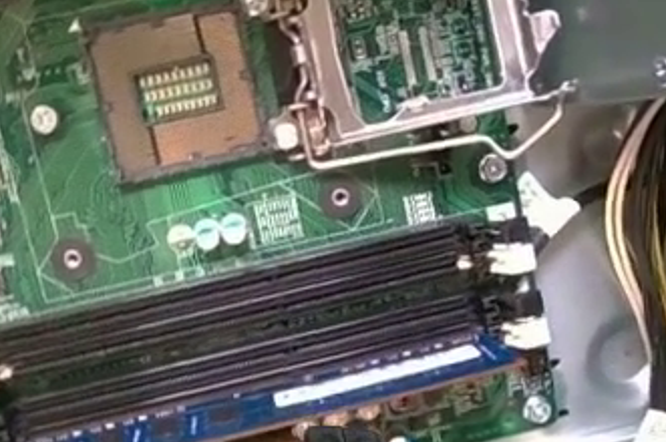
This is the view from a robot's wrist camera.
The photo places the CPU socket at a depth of 21.1cm.
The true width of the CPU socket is 4.0cm.
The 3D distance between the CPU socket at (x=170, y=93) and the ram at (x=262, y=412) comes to 8.7cm.
